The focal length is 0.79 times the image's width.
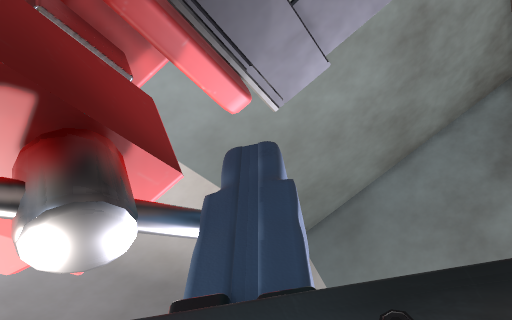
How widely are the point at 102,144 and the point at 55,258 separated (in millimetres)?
32

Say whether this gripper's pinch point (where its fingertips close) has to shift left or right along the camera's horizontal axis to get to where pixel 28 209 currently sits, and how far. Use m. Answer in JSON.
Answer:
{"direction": "left", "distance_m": 0.053}

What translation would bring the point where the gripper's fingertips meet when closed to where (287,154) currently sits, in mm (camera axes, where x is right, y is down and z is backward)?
(122, -24, -1430)

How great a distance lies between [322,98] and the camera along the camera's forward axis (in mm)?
1452

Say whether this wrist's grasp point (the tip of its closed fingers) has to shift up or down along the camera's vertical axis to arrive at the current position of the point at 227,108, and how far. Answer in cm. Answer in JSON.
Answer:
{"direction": "up", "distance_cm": 2.8}

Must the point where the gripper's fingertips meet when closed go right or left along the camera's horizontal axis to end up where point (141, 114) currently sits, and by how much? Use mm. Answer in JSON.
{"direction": "left", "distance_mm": 42}

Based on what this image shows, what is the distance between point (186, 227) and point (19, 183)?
4.8 centimetres

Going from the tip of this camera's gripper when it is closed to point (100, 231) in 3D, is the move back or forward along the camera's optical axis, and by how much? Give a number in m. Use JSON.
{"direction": "back", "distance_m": 0.050}

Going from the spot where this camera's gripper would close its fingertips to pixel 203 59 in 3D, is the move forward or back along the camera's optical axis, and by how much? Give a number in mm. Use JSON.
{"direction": "forward", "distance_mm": 24}

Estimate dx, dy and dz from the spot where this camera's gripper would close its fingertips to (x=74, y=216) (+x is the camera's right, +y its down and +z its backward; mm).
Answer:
(-43, 11, 57)

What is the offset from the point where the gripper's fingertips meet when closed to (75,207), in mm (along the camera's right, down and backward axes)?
(-42, 8, 58)

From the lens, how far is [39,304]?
160.4 centimetres

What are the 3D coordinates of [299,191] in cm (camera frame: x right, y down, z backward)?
(18.9, 13.7, -178.0)

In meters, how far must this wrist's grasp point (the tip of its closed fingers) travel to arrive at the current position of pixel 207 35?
0.085

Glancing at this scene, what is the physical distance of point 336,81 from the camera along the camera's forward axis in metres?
1.423

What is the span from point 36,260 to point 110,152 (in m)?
0.033

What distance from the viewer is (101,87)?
13.7 cm

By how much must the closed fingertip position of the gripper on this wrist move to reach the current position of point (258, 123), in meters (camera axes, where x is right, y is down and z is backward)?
(0.008, -0.129, -1.259)

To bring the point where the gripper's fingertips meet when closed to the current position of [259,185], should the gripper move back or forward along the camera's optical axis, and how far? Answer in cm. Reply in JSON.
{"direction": "back", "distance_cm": 3.3}

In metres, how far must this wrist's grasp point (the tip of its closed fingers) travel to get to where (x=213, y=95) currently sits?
0.055
